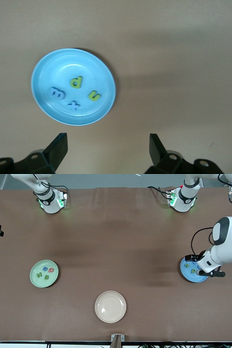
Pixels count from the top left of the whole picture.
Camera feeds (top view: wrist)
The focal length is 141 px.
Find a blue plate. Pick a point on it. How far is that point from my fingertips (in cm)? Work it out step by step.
Where the fingertips would meet: pixel (108, 141), depth ≈ 16.4 cm
Blue plate: pixel (73, 95), depth ≈ 36.3 cm
Forward = object depth - fingertip depth = 36.3 - 16.4 = 19.9 cm
Right of the fingertips ≈ -10.2 cm
Down from the fingertips ≈ -4.5 cm
Distance = √(forward² + right² + down²) = √(19.9² + (-10.2)² + (-4.5)²) = 22.8 cm
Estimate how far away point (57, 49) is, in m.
0.30
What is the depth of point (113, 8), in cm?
29.7
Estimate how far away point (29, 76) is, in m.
0.35
